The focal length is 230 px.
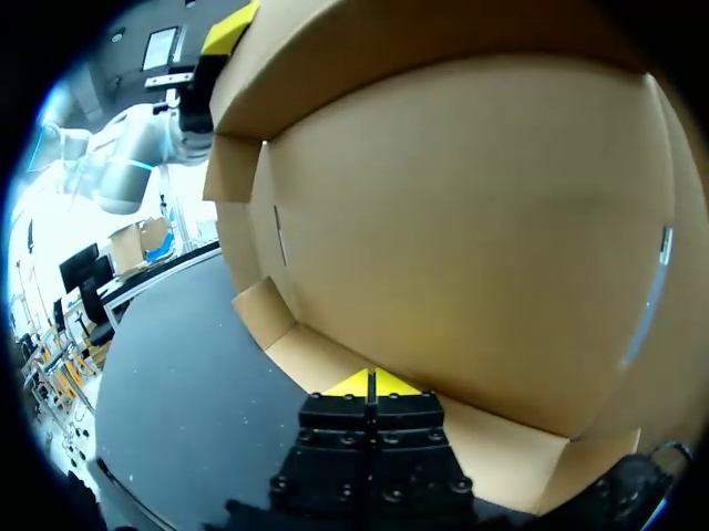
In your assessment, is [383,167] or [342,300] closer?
[383,167]

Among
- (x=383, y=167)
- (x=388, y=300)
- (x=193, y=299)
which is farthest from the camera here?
(x=193, y=299)

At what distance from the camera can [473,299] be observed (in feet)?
0.260

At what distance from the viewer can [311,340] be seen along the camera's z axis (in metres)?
0.163

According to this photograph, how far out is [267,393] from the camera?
0.116 meters

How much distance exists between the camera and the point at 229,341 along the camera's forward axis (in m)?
0.167

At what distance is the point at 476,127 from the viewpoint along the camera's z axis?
0.181ft

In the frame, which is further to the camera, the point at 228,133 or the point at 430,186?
the point at 228,133

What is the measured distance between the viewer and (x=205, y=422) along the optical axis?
91mm

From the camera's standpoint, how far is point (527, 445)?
60mm

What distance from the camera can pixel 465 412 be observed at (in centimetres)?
9.2

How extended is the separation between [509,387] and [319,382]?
0.100 metres

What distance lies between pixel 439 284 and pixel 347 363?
0.265 ft

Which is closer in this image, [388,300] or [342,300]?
[388,300]

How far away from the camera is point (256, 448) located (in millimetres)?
81

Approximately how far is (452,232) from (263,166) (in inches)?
6.17

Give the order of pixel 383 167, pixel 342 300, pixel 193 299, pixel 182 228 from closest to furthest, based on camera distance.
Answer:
pixel 383 167, pixel 342 300, pixel 193 299, pixel 182 228

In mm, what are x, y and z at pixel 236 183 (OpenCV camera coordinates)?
(-91, -68, 129)

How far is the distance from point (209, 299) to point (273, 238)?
17.0 centimetres

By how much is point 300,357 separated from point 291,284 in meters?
0.058

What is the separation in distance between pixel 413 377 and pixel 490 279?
69 mm

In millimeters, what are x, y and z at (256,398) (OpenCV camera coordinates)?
(-66, 67, 112)

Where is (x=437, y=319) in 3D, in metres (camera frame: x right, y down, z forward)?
(0.028, 0.015, 0.093)
